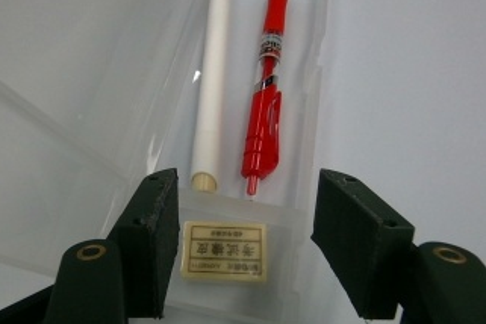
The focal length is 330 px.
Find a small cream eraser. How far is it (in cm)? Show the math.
Location: (224, 244)
Endpoints: (223, 279), (225, 223)
Apparent span = sqrt((225 - 223)^2 + (279 - 223)^2) = 56 px
Real span: about 2.2 cm
Distance from the camera = focal length * real span / apparent span = 330 * 2.2 / 56 = 13.0 cm
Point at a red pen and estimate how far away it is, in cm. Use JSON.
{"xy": [261, 161], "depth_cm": 14.9}
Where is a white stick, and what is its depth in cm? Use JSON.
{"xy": [205, 161], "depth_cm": 14.7}
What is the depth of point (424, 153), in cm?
15.8
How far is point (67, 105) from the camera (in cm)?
17.9
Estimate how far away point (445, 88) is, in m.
0.17
